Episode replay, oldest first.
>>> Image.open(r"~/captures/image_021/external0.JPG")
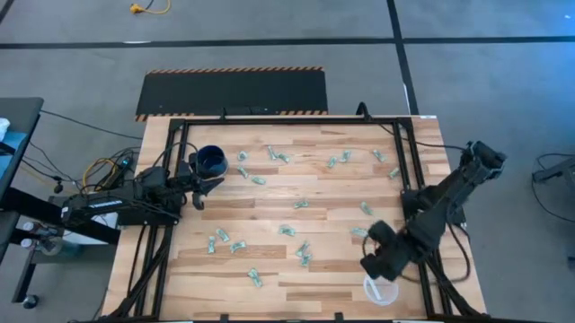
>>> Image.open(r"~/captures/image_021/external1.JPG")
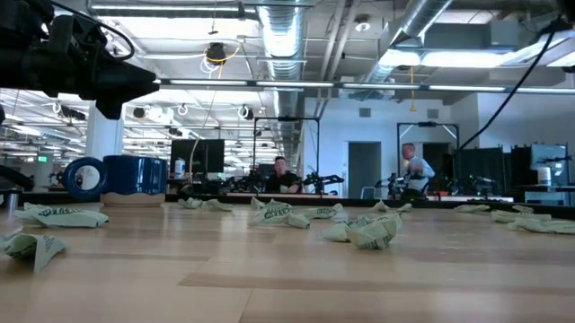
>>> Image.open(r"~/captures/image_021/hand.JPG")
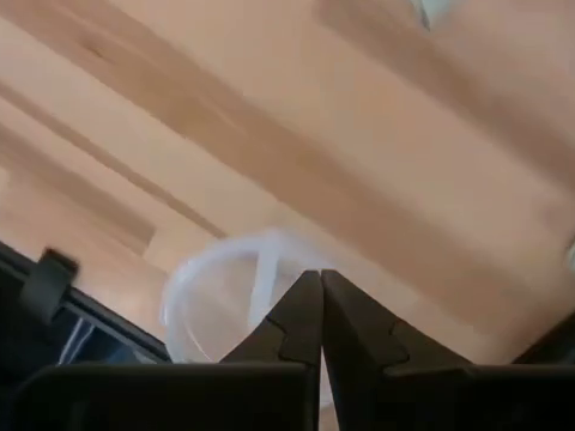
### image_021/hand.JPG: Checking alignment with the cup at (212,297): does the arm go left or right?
Left

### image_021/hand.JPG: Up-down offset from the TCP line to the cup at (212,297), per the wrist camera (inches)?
3.4 inches down

